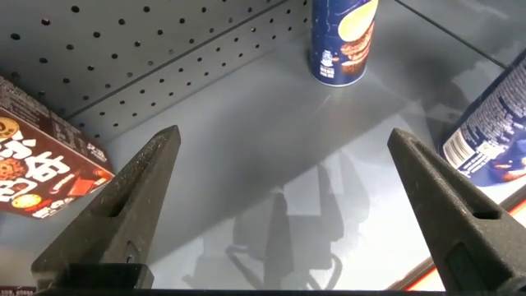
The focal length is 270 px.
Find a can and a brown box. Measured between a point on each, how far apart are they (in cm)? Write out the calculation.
Can: at (342, 16), depth ≈ 23.1 cm
Brown box: at (55, 165), depth ≈ 23.8 cm
Difference in the image plane ≈ 27.9 cm
Depth difference = 23.8 - 23.1 = 0.7 cm
Distance = √(difference in the image plane² + depth difference²) = √(27.9² + 0.7²) = 27.9 cm
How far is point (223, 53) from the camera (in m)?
0.317
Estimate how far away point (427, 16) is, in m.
0.355
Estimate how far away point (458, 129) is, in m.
0.234
